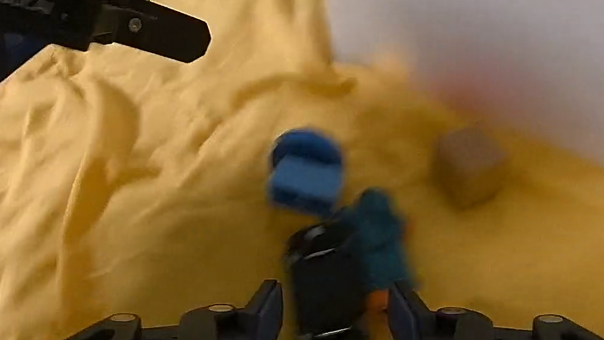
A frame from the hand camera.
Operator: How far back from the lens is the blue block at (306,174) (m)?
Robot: roughly 0.21 meters
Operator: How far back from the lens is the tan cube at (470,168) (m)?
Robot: roughly 0.21 meters
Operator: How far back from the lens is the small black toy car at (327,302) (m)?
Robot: roughly 0.17 meters
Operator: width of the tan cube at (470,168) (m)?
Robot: roughly 0.04 meters
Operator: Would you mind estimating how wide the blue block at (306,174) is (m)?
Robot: roughly 0.04 meters
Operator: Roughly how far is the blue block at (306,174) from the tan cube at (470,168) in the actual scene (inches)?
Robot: roughly 3 inches
